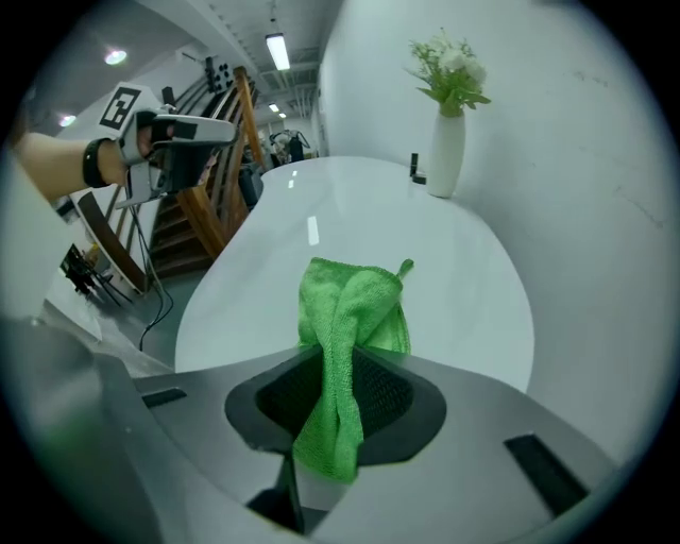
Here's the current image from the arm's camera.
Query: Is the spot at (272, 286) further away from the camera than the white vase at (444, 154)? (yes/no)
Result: No
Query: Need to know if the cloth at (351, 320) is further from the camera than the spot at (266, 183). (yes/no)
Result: No
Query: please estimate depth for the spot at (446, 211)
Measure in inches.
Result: 10.8 in
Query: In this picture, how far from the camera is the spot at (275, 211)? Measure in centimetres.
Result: 33.9 cm
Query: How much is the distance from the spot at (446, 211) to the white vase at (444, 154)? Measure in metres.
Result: 0.126 m
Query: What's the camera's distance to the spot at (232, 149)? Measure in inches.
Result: 64.0 in
